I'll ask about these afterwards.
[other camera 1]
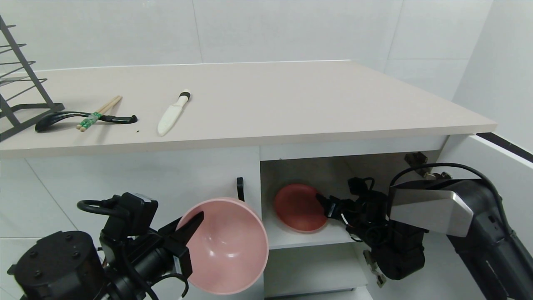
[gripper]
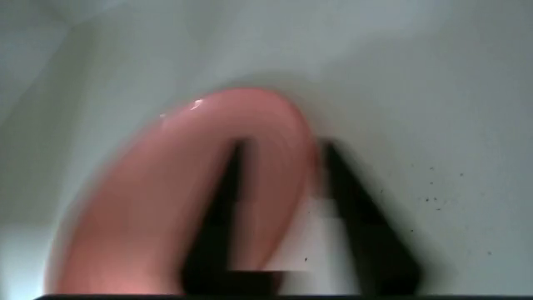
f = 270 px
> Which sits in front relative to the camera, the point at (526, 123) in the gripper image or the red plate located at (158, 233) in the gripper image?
The point at (526, 123) in the gripper image
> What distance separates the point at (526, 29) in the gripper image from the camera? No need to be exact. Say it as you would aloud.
Twelve centimetres
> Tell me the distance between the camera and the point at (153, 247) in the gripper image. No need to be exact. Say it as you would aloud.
Seventeen centimetres
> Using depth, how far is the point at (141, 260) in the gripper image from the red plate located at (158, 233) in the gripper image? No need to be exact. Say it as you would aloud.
Two centimetres
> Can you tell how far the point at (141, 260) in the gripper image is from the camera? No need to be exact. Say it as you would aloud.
Seventeen centimetres
